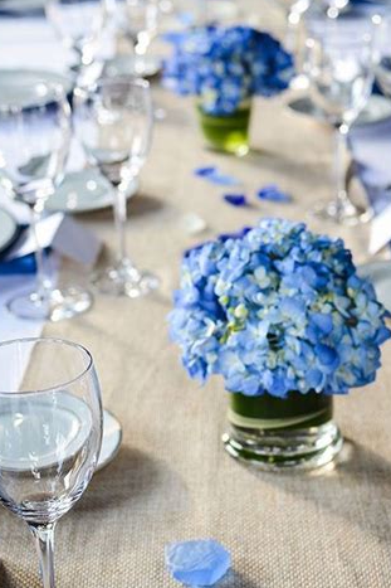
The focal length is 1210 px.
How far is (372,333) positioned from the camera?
3.32 ft

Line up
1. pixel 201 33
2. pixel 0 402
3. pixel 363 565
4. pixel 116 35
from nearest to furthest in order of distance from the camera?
pixel 0 402, pixel 363 565, pixel 201 33, pixel 116 35

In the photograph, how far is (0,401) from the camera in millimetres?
748

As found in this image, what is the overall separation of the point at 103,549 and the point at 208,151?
110cm

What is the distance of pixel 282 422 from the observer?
1062 mm

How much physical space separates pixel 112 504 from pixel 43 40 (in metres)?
1.81

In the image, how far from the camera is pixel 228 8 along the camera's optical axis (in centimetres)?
293

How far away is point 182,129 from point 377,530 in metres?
1.23

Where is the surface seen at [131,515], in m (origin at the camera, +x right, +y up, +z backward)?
(-0.05, -0.18, -1.01)

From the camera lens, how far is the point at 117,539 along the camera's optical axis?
3.20 ft

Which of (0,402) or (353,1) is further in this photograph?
(353,1)

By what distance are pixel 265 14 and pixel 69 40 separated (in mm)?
842

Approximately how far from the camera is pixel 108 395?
47.8 inches

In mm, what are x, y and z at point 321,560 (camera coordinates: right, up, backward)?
(99, -210, -944)

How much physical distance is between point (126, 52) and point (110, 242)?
1.07 m

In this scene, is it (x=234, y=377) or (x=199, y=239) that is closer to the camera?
(x=234, y=377)

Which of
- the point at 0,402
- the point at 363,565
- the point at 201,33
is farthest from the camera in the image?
the point at 201,33

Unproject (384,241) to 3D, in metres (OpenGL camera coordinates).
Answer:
(0.24, 0.07, -1.52)

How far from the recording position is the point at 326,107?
1651 mm

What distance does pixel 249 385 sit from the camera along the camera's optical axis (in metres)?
1.01

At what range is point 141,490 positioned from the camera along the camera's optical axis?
3.43 ft

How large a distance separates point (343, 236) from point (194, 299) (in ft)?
2.00

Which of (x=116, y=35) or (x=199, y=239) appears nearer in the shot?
(x=199, y=239)
